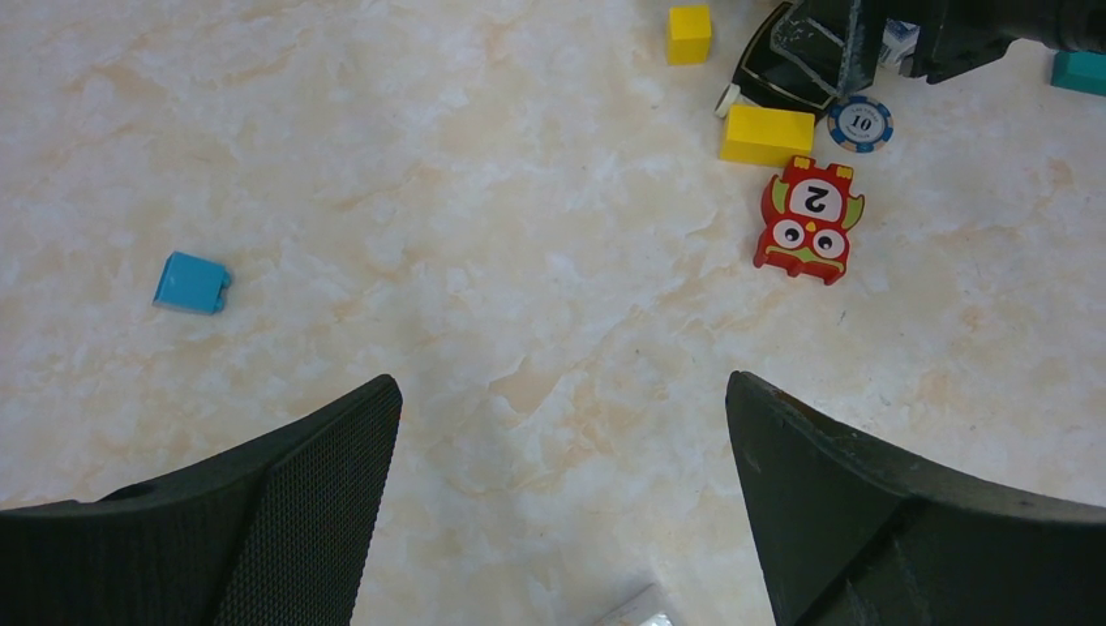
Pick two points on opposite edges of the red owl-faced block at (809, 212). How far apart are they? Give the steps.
True span ≈ 6.6 cm
Edges: (794, 275), (821, 169)
Span in pixels = √((821 - 794)² + (275 - 169)²) = 109 px
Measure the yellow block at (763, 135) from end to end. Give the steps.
True span ≈ 5.3 cm
Edges: (724, 131), (813, 142)
Span in pixels = √((813 - 724)² + (142 - 131)²) = 90 px
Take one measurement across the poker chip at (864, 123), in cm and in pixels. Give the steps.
True span ≈ 4.1 cm
Edges: (827, 123), (892, 123)
Span in pixels = 892 - 827 = 65 px
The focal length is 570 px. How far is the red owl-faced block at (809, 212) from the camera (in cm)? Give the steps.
Depth = focal length · true span / span in pixels = 570 · 6.6 / 109 = 34.5 cm
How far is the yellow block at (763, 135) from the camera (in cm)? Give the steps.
Depth = focal length · true span / span in pixels = 570 · 5.3 / 90 = 33.6 cm
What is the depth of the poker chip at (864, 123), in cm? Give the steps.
Depth = focal length · true span / span in pixels = 570 · 4.1 / 65 = 36.0 cm
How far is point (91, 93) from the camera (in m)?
0.407
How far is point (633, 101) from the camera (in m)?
0.374
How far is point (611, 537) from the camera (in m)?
0.306
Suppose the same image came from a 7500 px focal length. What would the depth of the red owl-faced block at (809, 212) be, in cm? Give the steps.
Depth = focal length · true span / span in pixels = 7500 · 6.6 / 109 = 454.1 cm
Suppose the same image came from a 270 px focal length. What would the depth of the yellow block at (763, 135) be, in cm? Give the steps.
Depth = focal length · true span / span in pixels = 270 · 5.3 / 90 = 15.9 cm
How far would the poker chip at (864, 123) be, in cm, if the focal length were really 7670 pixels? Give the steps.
Depth = focal length · true span / span in pixels = 7670 · 4.1 / 65 = 483.8 cm
